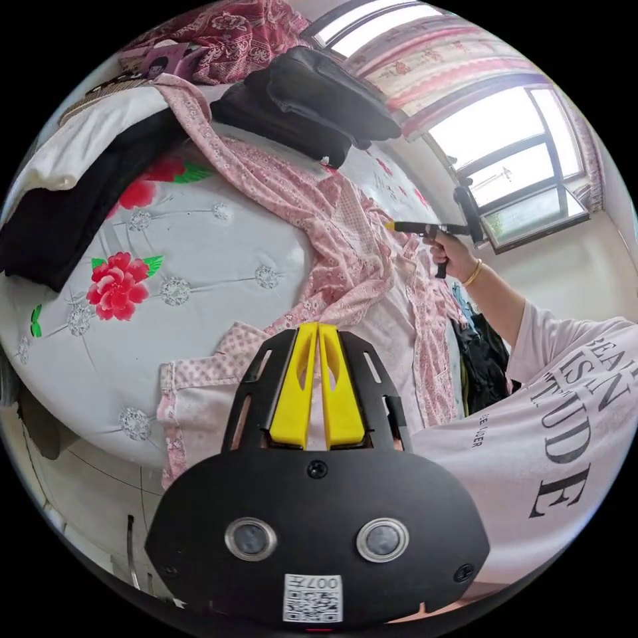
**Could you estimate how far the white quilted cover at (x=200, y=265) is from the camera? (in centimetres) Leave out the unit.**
22.3

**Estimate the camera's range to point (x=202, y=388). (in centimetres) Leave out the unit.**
19.1

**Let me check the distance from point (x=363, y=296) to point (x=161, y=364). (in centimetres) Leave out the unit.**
38.0

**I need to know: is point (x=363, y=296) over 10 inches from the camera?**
yes

